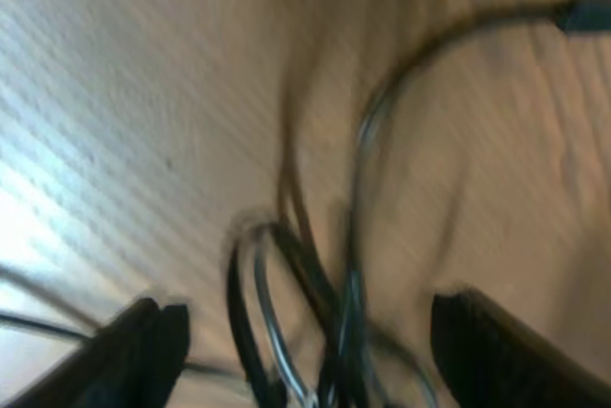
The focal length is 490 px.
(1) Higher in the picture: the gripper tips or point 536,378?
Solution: The gripper tips
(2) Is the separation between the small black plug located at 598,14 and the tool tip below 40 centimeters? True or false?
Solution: True
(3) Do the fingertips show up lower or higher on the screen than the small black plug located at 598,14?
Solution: Lower
